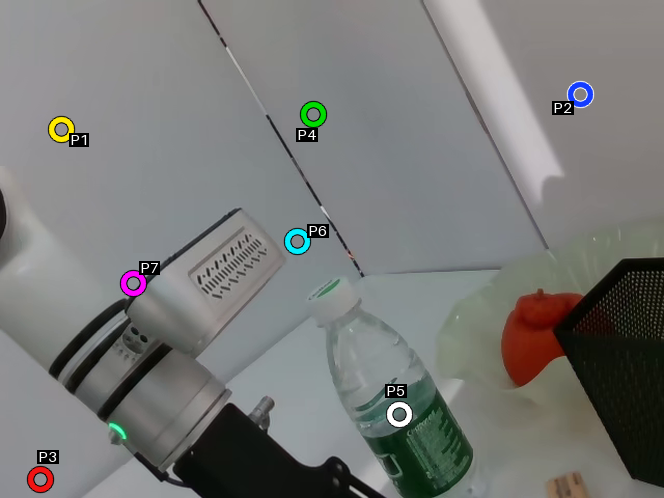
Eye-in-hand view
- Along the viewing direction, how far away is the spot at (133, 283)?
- 0.881 m.
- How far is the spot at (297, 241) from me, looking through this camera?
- 0.990 m.
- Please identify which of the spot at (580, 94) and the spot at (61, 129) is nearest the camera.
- The spot at (580, 94).
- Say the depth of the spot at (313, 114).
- 0.874 m.
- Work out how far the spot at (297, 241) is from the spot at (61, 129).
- 0.367 m.
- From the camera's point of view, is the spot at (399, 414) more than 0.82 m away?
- Nope.
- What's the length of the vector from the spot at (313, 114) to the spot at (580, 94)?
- 0.413 m.
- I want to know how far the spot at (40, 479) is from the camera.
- 0.830 m.
